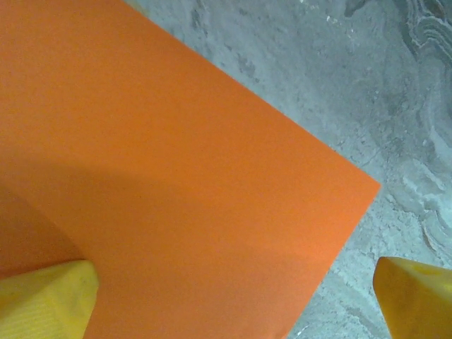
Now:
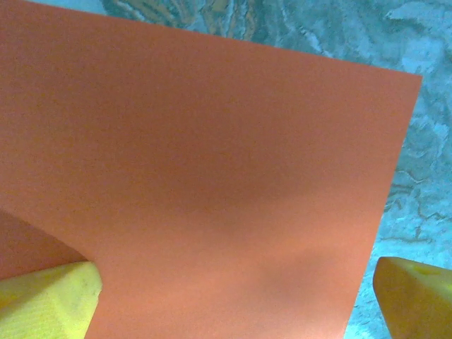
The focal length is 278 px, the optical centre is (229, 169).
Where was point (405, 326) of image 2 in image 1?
on the gripper
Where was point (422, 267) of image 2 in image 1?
on the gripper
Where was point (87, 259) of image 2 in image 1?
moved
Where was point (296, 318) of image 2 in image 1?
out of view
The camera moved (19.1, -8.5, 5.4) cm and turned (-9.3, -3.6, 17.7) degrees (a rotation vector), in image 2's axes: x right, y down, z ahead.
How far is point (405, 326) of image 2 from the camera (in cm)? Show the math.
Match in image 1: it moves with the camera, so can't triangulate
Depth ~ 7.8 cm
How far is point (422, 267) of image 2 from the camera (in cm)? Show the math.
Match in image 1: it moves with the camera, so can't triangulate
Depth ~ 8.1 cm
